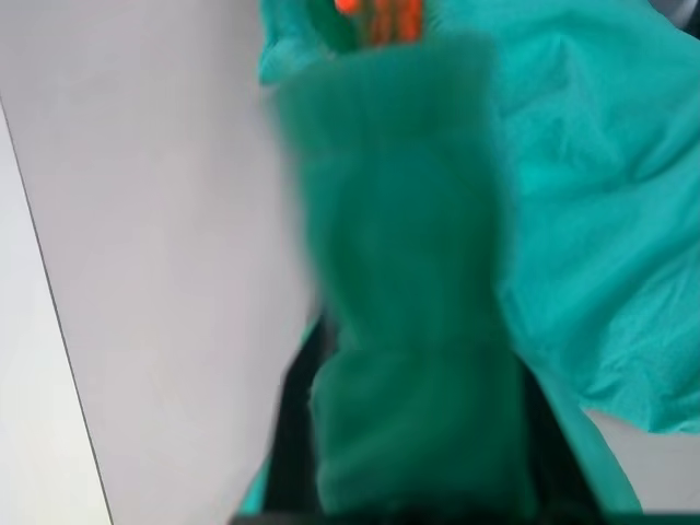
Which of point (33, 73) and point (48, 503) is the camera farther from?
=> Point (33, 73)
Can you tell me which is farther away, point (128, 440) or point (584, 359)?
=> Point (128, 440)
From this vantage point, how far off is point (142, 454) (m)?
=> 0.232 metres
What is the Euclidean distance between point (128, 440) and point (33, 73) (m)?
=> 0.253 metres
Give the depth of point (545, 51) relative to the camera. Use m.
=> 0.215 metres
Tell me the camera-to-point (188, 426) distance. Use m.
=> 0.229 metres
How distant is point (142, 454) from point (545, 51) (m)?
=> 0.302 metres
